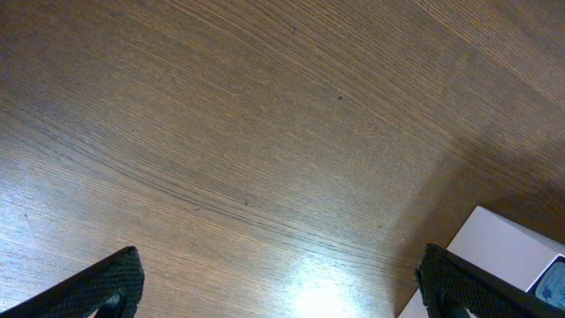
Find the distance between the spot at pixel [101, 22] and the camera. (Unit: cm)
23.1 centimetres.
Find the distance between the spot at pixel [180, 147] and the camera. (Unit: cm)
27.1 centimetres.
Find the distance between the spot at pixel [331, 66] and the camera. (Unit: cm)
26.8 centimetres.
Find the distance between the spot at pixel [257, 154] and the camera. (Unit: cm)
28.4 centimetres.
